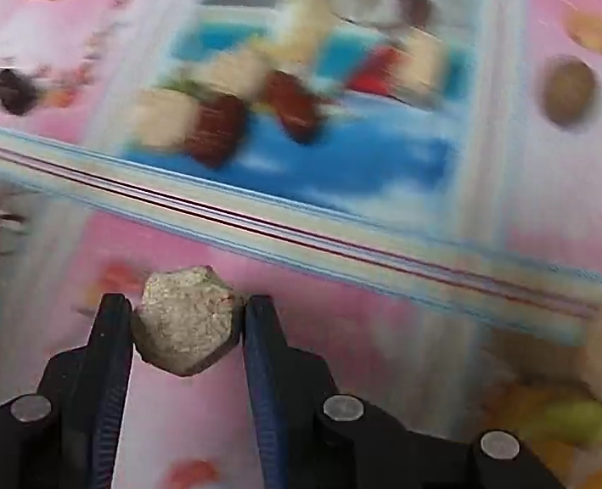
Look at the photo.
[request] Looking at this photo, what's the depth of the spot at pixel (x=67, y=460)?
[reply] 70 mm.
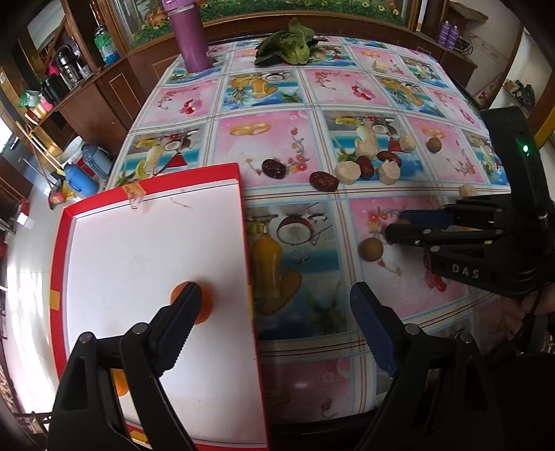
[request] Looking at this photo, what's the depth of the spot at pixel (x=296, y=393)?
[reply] 137 mm.
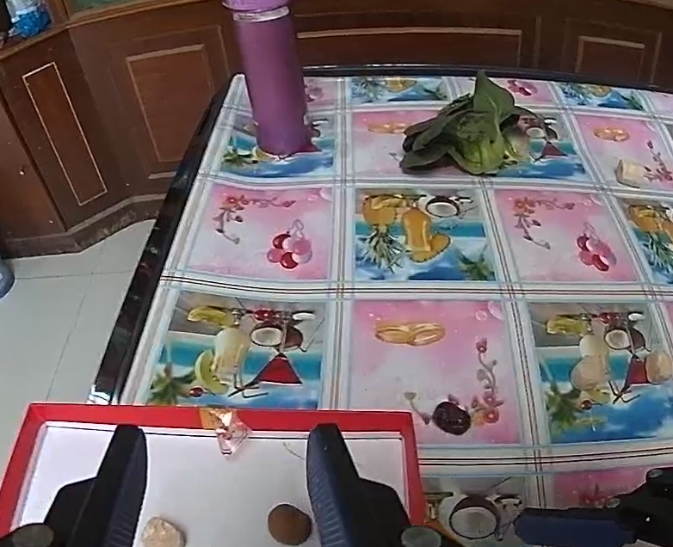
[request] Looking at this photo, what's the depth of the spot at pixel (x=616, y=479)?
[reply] 315 mm.
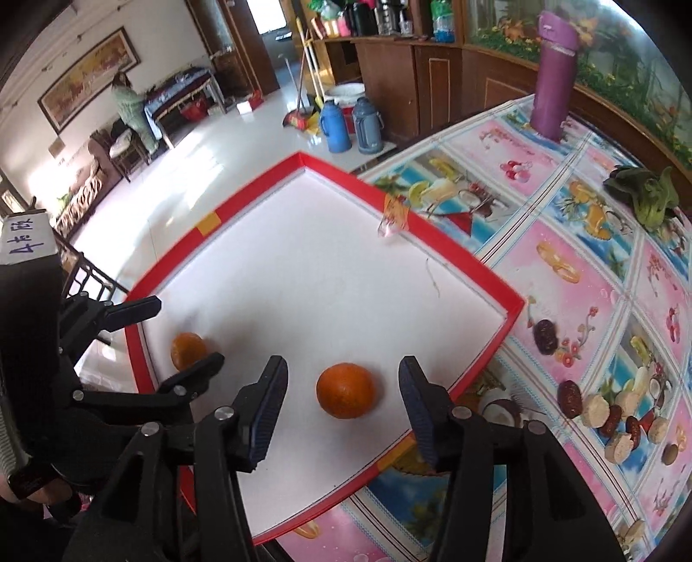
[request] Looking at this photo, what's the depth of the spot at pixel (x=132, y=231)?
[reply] 1759 mm.
